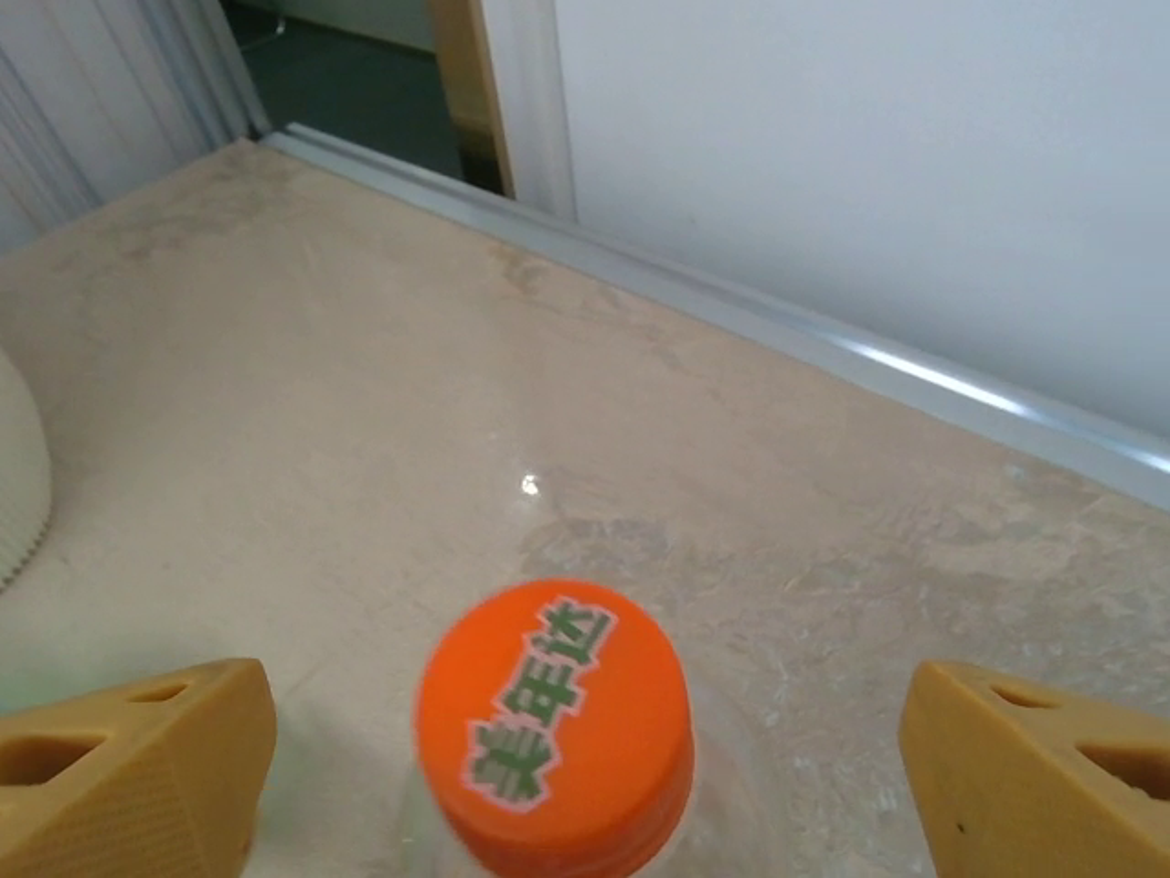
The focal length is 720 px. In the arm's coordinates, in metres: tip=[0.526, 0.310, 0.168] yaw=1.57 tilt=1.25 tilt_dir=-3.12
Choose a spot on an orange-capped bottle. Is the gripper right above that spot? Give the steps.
Orange-capped bottle: pixel (554, 705)
Going straight down, the gripper lands at: (586, 694)
Offset right in the image ≈ -0.002 m
Offset up in the image ≈ -0.010 m
Image right, in the arm's axes = (cos(yaw), sin(yaw)) = (cos(1.57), sin(1.57)) = (0.001, 1.000)
Image up, in the arm's axes = (-sin(yaw), cos(yaw)) = (-1.000, 0.001)
Move = offset right × image right + offset up × image up = -0.002 × (0.001, 1.000) + (-0.010) × (-1.000, 0.001) = (0.010, -0.002) m
New position = tip + move = (0.526, 0.310) + (0.010, -0.002) = (0.536, 0.308) m
Distance to move = √(0.010² + (-0.002)²) = 0.010 m
Lined up (within 0.02 m)? 0.010 < 0.02, so yes
